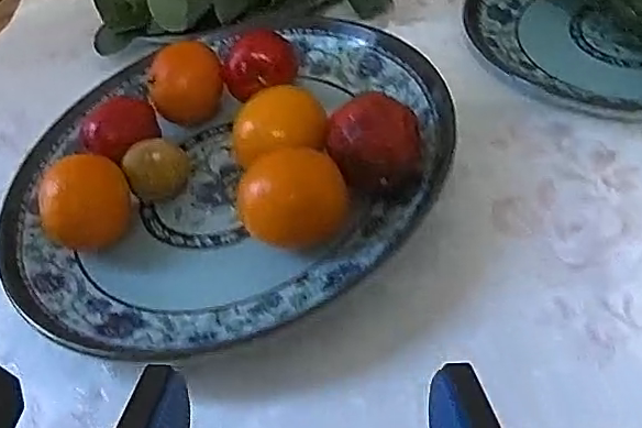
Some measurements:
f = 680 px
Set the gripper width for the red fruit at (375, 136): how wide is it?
1.1 inches
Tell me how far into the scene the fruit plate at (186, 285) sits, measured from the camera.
8.7 inches
